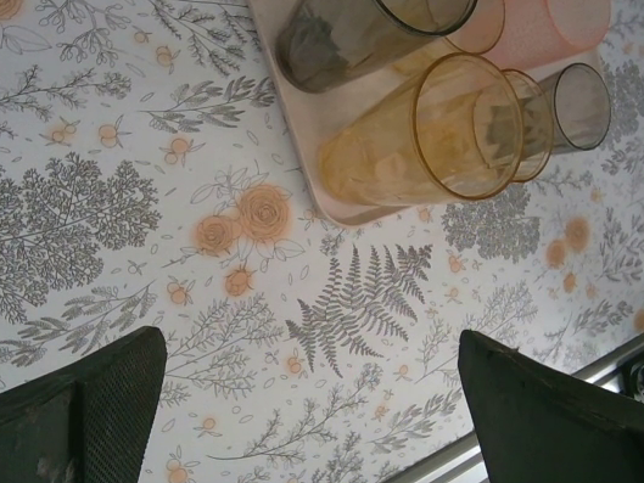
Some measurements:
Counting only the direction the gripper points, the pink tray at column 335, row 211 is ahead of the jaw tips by 210 mm.
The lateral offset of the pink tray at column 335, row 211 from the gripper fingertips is 20 mm to the right.
